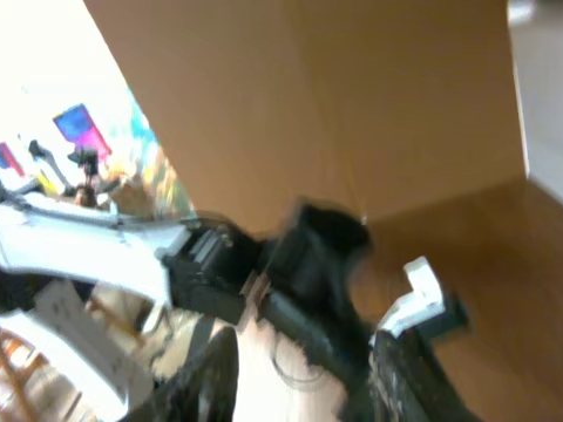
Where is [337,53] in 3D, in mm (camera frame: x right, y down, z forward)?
(121, -342, 815)

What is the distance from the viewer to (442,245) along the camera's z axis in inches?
31.49

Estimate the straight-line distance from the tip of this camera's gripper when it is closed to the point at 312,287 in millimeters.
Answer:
208

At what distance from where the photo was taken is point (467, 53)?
2.613ft

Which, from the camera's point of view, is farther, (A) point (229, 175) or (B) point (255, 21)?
(A) point (229, 175)

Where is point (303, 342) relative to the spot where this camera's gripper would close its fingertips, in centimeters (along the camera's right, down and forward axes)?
(1.2, 7.4, 21.9)

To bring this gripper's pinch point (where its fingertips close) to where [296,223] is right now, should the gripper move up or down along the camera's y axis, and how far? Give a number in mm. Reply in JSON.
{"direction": "up", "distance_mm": 25}

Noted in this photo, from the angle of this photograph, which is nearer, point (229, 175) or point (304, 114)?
point (304, 114)

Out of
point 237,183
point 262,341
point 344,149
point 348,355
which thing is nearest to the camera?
point 348,355

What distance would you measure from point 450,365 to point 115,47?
2.953 feet

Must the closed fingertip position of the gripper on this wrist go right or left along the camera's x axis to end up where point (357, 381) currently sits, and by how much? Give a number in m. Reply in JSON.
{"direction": "right", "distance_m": 0.052}

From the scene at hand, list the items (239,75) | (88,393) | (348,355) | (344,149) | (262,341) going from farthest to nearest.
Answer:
(344,149), (239,75), (262,341), (88,393), (348,355)

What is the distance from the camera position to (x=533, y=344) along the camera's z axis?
0.532 m

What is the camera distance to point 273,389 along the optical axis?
25.34 inches

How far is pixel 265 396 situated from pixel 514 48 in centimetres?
85.5

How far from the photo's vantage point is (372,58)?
2.669 ft

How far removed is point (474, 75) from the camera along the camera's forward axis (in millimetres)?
814

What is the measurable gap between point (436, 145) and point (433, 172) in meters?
0.069

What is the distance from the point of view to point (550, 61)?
660 millimetres

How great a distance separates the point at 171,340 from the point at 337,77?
1.872 metres

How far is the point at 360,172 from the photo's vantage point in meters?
0.932

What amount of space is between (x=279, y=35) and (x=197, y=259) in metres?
0.649

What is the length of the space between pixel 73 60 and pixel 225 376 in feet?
10.481

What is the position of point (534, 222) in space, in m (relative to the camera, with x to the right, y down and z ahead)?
(0.526, 0.023, 0.752)

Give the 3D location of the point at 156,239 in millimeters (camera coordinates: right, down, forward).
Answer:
(-106, 25, 333)

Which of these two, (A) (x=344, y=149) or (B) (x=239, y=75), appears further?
(A) (x=344, y=149)

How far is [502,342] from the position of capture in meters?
0.553
